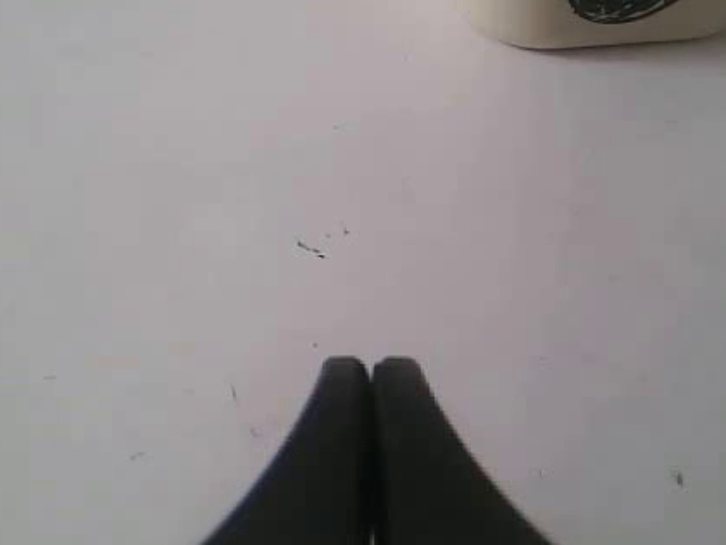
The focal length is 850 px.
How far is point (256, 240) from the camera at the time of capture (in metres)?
0.34

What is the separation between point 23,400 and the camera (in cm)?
28.7

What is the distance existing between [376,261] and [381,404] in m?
0.23

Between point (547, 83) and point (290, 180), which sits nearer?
point (290, 180)

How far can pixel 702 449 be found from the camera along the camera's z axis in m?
0.28

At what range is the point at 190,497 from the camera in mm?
264

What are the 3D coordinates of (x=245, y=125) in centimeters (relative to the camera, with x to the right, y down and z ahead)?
(-5.4, -6.8, 38.9)

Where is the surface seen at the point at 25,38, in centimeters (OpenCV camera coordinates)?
(-17.8, -12.3, 44.0)

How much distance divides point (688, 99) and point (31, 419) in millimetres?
317

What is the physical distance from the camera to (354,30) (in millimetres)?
445

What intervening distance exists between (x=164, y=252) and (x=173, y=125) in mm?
83

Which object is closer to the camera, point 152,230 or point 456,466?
point 456,466

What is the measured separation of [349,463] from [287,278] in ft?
0.78

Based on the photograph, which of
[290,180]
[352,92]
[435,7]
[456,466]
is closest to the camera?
[456,466]

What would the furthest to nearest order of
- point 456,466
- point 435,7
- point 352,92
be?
point 435,7 > point 352,92 > point 456,466

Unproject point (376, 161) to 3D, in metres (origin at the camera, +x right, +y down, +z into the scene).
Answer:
(0.006, -0.049, 0.371)

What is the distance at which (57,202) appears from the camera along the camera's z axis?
352mm

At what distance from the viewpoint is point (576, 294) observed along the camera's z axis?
31.9 centimetres

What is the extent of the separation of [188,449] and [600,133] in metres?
0.23

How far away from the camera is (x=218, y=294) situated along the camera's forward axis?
318mm

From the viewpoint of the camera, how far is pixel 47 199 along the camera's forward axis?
0.35 meters

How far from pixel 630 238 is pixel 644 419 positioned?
0.08 metres
